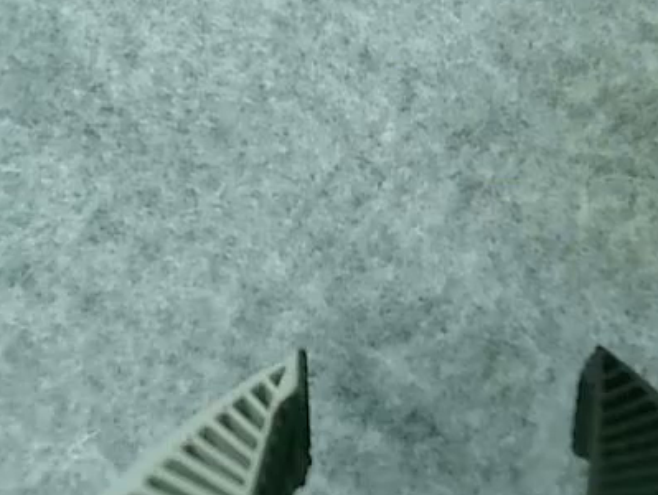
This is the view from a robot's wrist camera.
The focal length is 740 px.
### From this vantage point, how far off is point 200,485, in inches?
~3.8 in.

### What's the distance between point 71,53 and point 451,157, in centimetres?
~8.0 cm.

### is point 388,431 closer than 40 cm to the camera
Yes.

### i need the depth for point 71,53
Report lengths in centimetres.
~15.4 cm.

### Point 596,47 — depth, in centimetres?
~16.2 cm.

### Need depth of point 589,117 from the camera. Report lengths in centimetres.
~16.0 cm.

